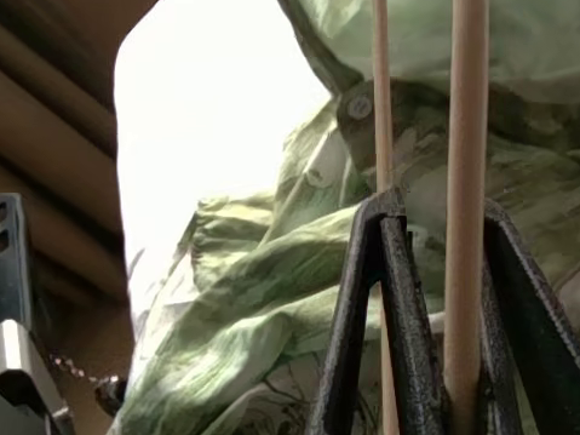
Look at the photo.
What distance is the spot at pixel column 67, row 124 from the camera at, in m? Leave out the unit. 1.554
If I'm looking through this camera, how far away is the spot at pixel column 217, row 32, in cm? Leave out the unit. 72.6
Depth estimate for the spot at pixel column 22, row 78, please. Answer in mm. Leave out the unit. 1500
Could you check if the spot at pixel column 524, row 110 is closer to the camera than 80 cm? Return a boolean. True
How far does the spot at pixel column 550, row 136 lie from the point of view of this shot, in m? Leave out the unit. 0.364
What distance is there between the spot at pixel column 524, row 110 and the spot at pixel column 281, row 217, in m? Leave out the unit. 0.154
